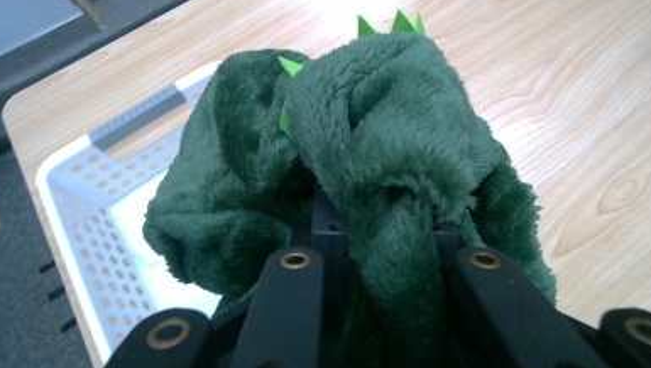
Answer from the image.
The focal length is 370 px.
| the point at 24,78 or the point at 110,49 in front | the point at 110,49 |
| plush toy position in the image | 379,164 |
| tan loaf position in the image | no tan loaf visible |
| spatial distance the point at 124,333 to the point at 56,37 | 138.3 centimetres |
